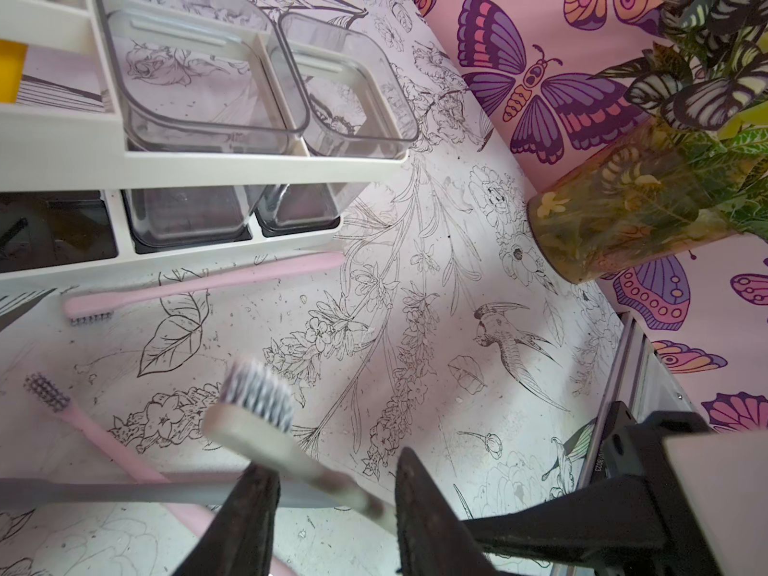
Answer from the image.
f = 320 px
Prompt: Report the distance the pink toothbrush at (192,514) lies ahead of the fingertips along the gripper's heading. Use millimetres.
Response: 32 mm.

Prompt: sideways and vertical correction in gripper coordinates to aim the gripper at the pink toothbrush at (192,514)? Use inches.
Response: 2.9 in to the left, then 3.2 in down.

